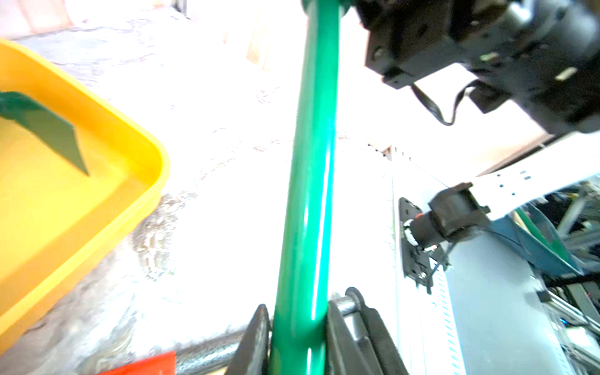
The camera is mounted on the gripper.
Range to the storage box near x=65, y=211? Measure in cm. 22.4 cm, roughly.
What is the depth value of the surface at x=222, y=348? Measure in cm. Its depth is about 21.0 cm.
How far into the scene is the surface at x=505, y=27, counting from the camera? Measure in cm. Around 9.1 cm.
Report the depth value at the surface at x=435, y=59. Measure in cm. 11.1 cm.
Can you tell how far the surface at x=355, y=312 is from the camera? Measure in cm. The surface at x=355, y=312 sits about 29.5 cm away.
